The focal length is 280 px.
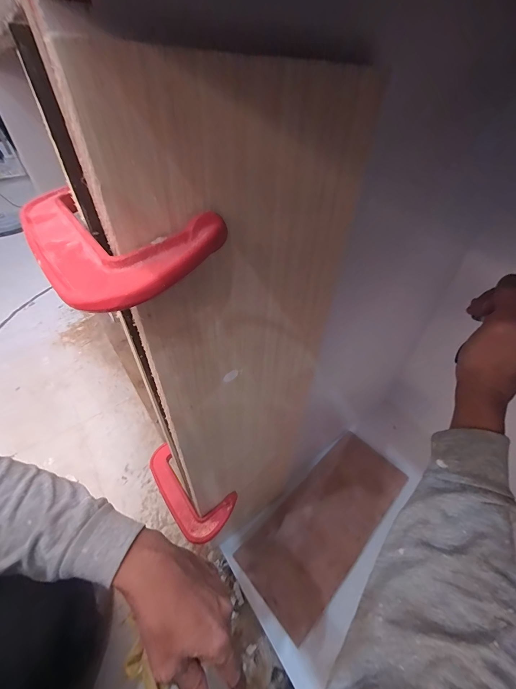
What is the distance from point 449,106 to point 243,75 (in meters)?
0.37

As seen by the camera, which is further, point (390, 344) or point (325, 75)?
point (390, 344)

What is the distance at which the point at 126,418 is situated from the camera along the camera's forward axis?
2.990ft

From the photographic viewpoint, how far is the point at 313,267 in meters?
0.25

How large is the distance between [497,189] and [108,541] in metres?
0.64

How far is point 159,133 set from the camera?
12.5 centimetres

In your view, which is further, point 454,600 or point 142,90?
point 454,600

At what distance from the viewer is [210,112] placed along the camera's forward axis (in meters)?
0.13

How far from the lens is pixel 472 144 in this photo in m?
0.38

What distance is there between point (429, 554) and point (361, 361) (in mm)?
375

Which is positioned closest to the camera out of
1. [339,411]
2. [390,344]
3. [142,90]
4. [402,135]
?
[142,90]

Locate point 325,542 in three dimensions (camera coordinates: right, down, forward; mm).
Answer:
(136, 396, 565)

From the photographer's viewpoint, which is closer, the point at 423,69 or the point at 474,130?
the point at 423,69

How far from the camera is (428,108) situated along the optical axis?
34.8 centimetres

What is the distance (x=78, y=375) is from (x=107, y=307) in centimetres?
109.7

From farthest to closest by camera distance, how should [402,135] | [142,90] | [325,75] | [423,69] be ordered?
1. [402,135]
2. [423,69]
3. [325,75]
4. [142,90]

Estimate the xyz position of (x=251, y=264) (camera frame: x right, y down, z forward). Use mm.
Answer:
(-5, -57, 202)

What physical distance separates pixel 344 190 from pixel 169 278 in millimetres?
161

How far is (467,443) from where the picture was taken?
0.815ft

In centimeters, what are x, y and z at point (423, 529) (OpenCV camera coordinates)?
(13.6, 15.1, 23.1)

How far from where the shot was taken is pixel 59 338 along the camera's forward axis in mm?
1152

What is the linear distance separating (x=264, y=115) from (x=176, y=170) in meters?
0.06

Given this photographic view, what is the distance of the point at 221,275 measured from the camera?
18.8 centimetres
